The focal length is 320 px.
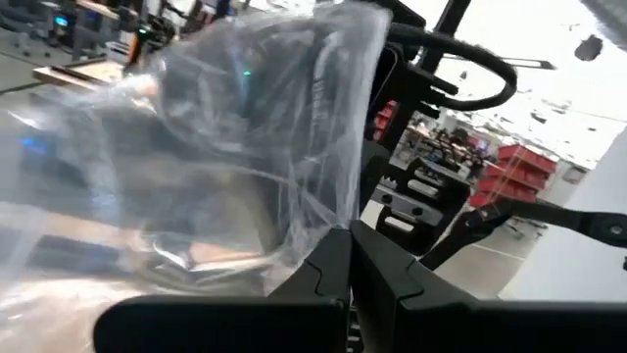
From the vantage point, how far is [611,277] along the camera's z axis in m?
2.399

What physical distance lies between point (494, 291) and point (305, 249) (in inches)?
157.19

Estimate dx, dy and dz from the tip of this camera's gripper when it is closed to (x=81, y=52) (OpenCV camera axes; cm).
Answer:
(-275.9, -150.8, 358.1)

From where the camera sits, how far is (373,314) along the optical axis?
7.2 centimetres

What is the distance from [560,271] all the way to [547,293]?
0.245 meters

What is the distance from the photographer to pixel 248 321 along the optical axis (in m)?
0.034

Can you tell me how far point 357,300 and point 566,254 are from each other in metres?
3.555

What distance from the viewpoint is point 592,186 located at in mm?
2813

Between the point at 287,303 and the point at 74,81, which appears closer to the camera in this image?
the point at 287,303

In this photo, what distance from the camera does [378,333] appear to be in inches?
2.75

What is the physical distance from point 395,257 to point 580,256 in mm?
3483

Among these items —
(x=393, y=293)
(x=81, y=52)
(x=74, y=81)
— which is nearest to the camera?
(x=393, y=293)

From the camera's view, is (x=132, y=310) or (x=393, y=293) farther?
(x=393, y=293)

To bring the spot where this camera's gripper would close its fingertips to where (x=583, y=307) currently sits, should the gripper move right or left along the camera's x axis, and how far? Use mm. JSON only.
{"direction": "right", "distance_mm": 19}

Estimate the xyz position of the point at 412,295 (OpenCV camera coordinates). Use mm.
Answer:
(18, 21, 58)

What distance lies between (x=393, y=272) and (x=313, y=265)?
0.057 feet

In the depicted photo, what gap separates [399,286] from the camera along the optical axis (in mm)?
62

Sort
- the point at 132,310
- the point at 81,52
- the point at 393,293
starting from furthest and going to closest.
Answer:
the point at 81,52 → the point at 393,293 → the point at 132,310

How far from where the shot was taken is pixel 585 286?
2.556 meters

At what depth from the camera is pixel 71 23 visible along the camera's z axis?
12.991 feet

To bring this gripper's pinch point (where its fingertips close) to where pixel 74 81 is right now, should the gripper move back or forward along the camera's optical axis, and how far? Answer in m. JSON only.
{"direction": "forward", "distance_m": 1.615}

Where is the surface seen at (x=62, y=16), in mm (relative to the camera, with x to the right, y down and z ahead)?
(-3208, -2062, 3977)

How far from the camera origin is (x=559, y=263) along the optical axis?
282.2 cm

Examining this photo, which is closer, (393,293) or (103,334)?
(103,334)

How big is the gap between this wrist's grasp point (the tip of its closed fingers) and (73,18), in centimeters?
530.6

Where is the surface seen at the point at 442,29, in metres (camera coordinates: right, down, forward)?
(0.241, -0.284, 0.599)

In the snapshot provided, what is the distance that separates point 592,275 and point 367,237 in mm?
3390
